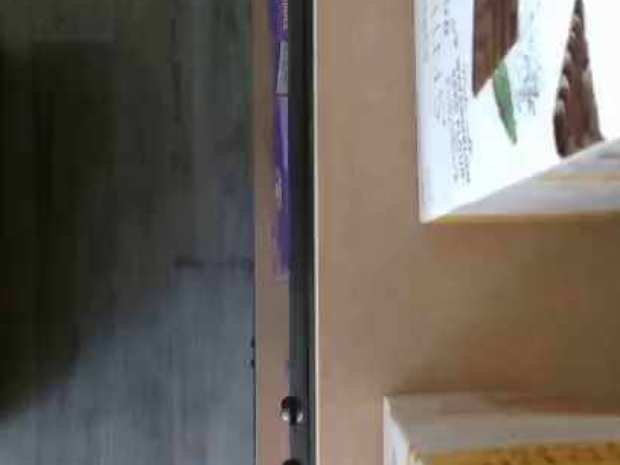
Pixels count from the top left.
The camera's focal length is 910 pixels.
1. How far away does the spot at pixel [308, 133] sit from the point where this was shot in cm?
Approx. 27.9 cm.
2. How far away does the tall white carton seen at [591, 16] sit from the point where this was shot in cm?
Approx. 13.0 cm.
3. Checking: how far is the spot at pixel [404, 137] from my camera right now in cm?
Approx. 26.1 cm.
4. the depth at the top shelf seen at [363, 305] in cm?
Approx. 25.6 cm.
5. Taking 40 cm as the threshold, is the spot at pixel [259, 403] beyond it from the camera?
Yes.
6. Which of the spot at pixel [419, 14] and the spot at pixel [215, 159] is at the greater distance from the camera?
The spot at pixel [215, 159].
